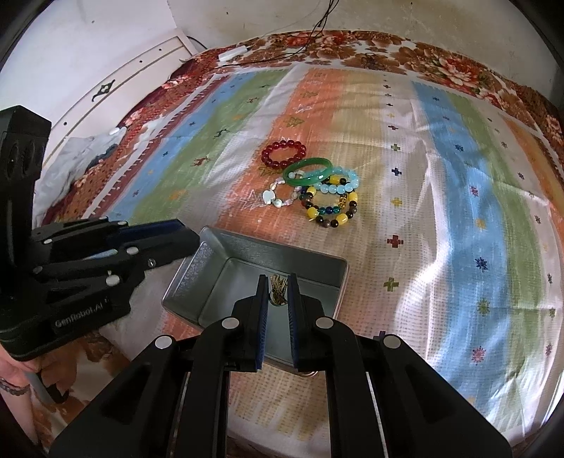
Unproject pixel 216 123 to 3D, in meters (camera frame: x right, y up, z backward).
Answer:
(-0.147, 0.245, -0.437)

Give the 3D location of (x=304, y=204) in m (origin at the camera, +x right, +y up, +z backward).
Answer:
(0.029, 0.033, -0.270)

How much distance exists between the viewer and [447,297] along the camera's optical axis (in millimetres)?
177

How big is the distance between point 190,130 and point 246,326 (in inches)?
19.92

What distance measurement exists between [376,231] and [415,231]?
50mm

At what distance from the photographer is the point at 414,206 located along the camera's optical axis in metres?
0.240

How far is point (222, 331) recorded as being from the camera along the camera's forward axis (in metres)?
0.072

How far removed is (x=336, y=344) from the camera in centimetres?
6.7

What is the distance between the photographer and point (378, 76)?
0.463 m

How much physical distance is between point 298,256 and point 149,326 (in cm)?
20.8

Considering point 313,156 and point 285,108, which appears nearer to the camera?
point 313,156

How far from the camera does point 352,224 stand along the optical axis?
25.1 cm

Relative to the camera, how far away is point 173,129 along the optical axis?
48.1 cm

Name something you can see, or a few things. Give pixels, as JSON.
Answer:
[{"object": "red bead bracelet", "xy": [284, 154]}, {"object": "green bangle", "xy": [308, 172]}]

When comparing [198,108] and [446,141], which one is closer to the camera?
[446,141]

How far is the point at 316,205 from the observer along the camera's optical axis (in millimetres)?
271

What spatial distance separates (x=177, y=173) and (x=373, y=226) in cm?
34.6

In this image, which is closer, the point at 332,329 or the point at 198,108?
the point at 332,329
